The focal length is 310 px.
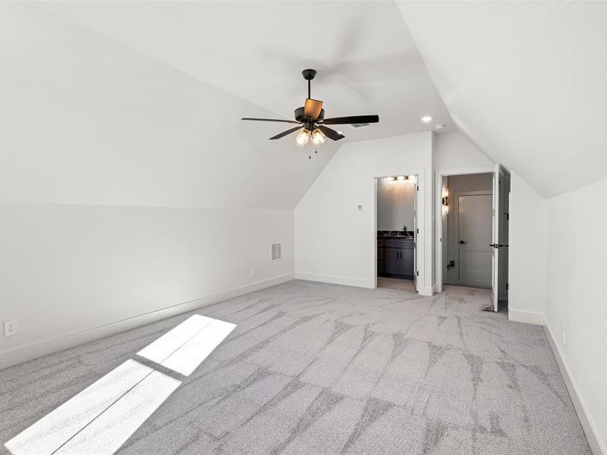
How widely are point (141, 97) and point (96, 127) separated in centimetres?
49

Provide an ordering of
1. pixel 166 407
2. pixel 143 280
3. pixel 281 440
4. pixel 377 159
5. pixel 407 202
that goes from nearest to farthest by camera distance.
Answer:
1. pixel 281 440
2. pixel 166 407
3. pixel 143 280
4. pixel 377 159
5. pixel 407 202

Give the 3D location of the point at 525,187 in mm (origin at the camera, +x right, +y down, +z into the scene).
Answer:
(2839, -510, 3949)

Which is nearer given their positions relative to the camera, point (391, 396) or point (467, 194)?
point (391, 396)

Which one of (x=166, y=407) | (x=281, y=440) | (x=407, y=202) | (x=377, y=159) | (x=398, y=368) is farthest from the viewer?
(x=407, y=202)

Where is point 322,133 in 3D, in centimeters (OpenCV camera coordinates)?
(20, -102, 336)

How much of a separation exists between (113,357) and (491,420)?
325 centimetres

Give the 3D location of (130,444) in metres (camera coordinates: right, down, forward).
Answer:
(-1.04, 1.31, 1.88)

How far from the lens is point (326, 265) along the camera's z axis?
21.1 feet

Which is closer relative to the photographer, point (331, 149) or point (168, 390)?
point (168, 390)

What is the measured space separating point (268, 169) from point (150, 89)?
2416mm

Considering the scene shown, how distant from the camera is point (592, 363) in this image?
186 cm

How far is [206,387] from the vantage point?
2.51m

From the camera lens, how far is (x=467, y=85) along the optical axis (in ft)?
7.08

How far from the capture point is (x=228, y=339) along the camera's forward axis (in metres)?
3.48

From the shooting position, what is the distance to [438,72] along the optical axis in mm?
2600

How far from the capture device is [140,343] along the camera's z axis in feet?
11.0

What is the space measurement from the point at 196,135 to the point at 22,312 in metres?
2.46

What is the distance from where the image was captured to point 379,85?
3426mm

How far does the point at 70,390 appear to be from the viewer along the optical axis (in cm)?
247

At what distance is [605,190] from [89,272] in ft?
14.5

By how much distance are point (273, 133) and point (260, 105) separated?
0.69 metres

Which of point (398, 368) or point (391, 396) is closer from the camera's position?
point (391, 396)
